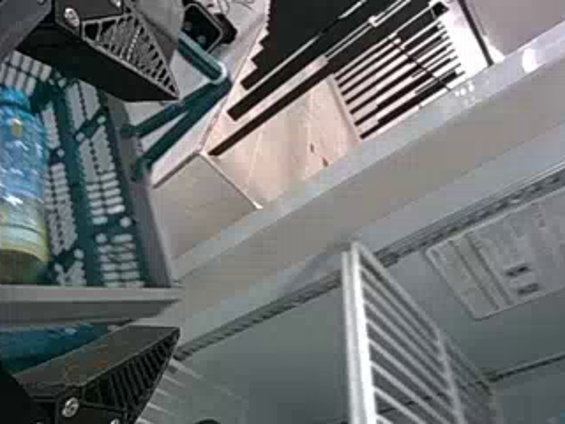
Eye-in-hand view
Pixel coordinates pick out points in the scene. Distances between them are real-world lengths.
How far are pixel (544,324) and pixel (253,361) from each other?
34 centimeters
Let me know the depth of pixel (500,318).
39 centimeters
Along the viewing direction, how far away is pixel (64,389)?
11 centimeters
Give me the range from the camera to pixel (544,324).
39 centimeters
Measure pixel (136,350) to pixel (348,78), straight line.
474 centimeters
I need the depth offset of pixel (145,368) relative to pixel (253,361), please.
-33 centimeters
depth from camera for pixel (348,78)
451 centimeters
